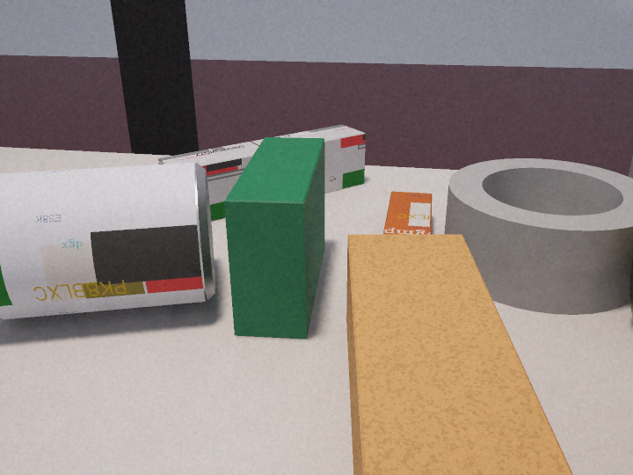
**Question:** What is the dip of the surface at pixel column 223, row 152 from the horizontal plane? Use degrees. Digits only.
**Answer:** 0

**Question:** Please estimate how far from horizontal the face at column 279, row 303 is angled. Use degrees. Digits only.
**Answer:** 90

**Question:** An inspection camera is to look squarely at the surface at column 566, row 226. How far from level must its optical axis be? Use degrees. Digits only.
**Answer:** 88

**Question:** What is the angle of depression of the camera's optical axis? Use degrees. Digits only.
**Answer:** 25

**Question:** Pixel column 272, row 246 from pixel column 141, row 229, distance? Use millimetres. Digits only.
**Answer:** 63

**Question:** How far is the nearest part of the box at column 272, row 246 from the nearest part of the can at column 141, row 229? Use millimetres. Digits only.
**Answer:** 12

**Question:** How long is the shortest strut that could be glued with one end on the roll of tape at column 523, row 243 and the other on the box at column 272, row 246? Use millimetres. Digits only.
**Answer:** 73

